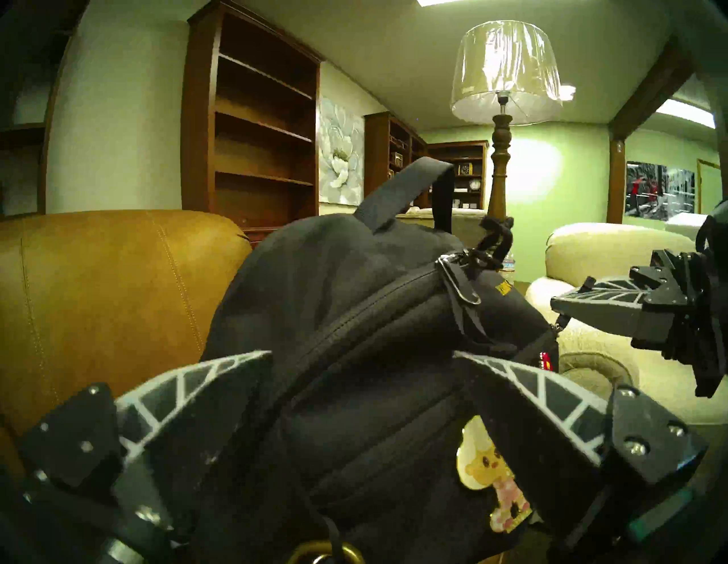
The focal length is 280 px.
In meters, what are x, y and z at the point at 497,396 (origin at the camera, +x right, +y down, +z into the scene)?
(0.043, 0.036, 0.082)

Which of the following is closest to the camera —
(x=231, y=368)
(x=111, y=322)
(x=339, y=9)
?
(x=231, y=368)

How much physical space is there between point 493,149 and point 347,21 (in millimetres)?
2930

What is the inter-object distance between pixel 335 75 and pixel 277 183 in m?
1.48

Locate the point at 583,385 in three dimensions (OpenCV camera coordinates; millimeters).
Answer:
(482, 229, 532)

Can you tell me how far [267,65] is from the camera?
1771 millimetres

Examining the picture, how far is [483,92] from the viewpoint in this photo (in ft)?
2.43

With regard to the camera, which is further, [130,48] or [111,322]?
[130,48]

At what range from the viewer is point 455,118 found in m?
3.89

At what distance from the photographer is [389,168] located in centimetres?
325.5

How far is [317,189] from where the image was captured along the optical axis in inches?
82.34

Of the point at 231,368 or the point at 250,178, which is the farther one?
the point at 250,178

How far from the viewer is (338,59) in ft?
8.05

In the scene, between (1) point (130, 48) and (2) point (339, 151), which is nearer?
(1) point (130, 48)

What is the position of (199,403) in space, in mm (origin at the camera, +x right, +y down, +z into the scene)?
(-45, 34, 71)

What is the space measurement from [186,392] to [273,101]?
239.0 centimetres

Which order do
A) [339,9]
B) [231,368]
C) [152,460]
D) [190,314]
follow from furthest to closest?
[339,9] > [190,314] > [231,368] > [152,460]

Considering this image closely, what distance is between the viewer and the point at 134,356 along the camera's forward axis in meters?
0.43

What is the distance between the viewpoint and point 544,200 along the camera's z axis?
12.722ft

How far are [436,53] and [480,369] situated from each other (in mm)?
3152

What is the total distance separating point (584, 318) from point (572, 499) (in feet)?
0.54

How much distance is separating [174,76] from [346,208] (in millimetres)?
1924

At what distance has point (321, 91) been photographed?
2407 mm
